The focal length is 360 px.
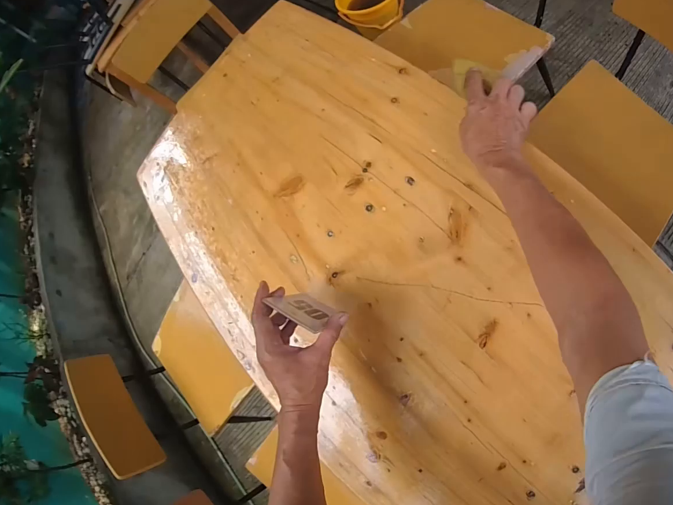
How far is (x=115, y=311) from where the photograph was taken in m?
1.924

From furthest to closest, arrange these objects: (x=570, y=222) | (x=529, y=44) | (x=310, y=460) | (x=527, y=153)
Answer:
(x=529, y=44) → (x=527, y=153) → (x=310, y=460) → (x=570, y=222)

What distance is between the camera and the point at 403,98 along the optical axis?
549mm

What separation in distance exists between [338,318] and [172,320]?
89.6 cm

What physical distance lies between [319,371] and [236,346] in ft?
0.867

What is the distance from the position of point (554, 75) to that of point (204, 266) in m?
1.397

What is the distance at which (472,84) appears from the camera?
46.7 centimetres

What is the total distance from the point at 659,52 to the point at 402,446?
5.877 ft

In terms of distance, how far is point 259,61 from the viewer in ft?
2.361

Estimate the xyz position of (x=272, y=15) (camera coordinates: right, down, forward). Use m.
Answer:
(-0.186, -0.580, 0.733)

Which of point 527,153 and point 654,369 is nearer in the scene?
point 654,369

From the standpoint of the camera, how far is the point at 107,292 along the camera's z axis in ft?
6.596

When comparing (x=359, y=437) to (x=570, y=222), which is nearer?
(x=570, y=222)

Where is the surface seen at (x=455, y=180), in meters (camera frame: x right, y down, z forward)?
(0.172, -0.107, 0.495)

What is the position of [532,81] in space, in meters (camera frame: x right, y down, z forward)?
(0.734, -0.679, 1.117)

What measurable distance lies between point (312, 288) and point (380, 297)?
0.111 meters

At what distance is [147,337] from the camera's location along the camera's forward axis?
6.110 ft

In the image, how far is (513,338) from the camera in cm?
43.1

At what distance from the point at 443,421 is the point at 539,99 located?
126.5 centimetres

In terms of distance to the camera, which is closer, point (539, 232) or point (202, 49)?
point (539, 232)

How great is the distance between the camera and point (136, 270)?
197.0cm

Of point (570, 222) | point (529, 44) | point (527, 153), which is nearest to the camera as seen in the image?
point (570, 222)

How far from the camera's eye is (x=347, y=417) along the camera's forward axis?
1.672 ft
